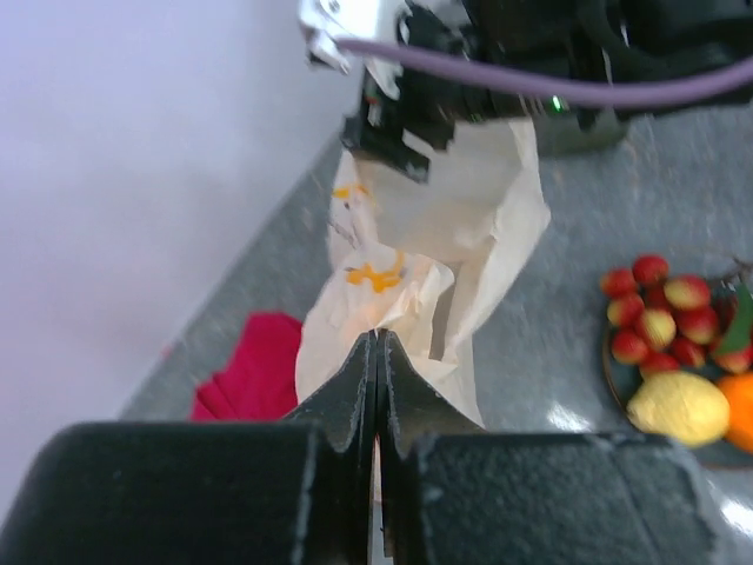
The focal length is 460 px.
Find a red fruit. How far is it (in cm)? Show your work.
Pixel: (650, 267)
Edges: (634, 277), (666, 261)
Size in the image = √((666 − 634)² + (277 − 261)²) = 36 px
Real size ≈ 4.3 cm
Distance from the camera = focal length × real size / size in the image = 460 × 4.3 / 36 = 54.9 cm
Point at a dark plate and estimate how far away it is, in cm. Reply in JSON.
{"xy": [624, 377], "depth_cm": 52.0}
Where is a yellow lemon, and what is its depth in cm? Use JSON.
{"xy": [678, 405], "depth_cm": 43.5}
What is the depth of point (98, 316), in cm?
49.8
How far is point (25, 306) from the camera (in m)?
0.424
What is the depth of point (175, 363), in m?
0.624
